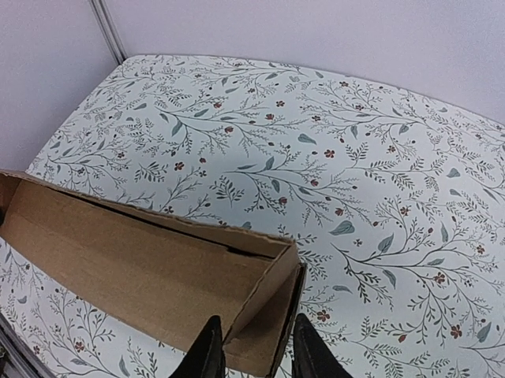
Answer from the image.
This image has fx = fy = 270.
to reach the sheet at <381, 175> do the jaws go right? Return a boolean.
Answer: true
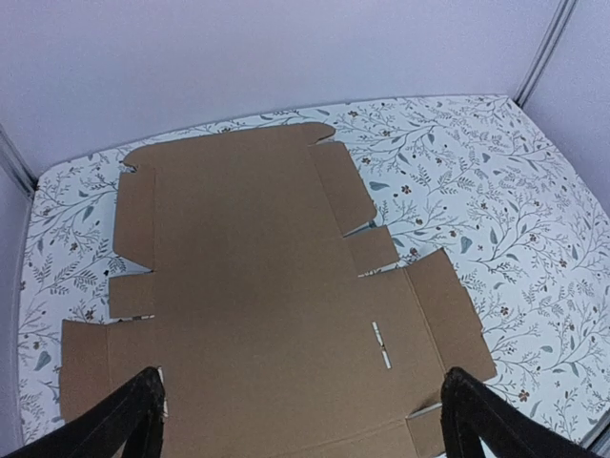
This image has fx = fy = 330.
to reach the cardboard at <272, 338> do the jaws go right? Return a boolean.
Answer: false
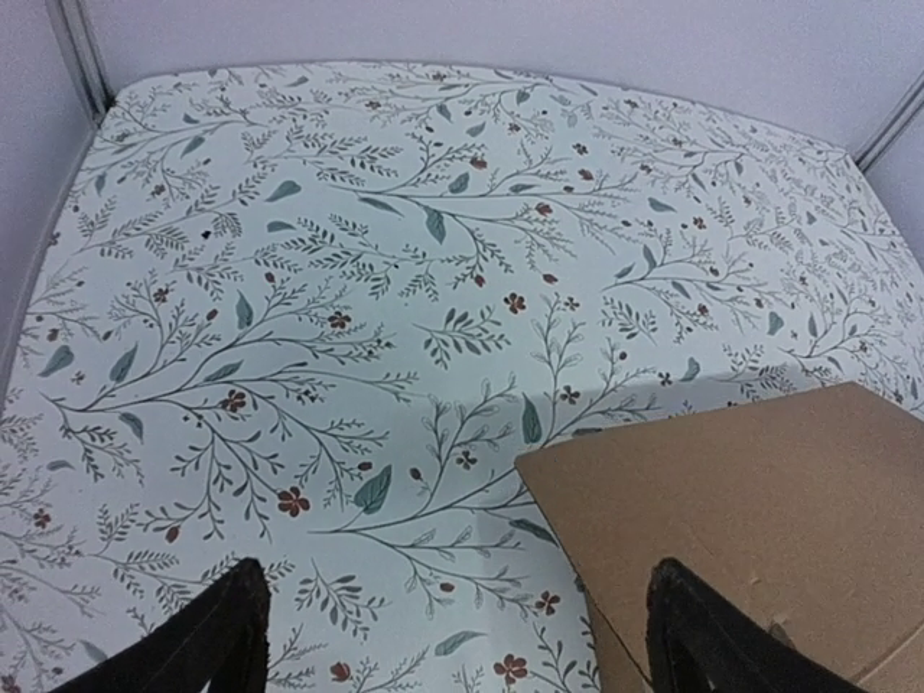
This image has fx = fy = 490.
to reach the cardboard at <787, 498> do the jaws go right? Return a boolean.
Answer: true
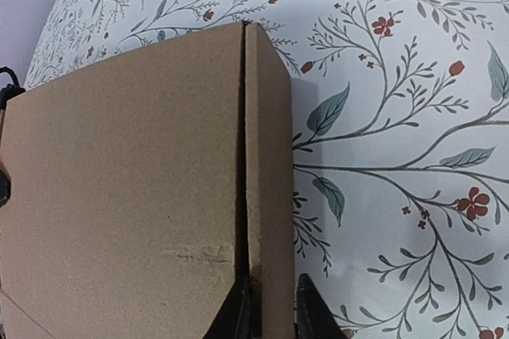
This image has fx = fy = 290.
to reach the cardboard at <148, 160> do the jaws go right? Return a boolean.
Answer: false
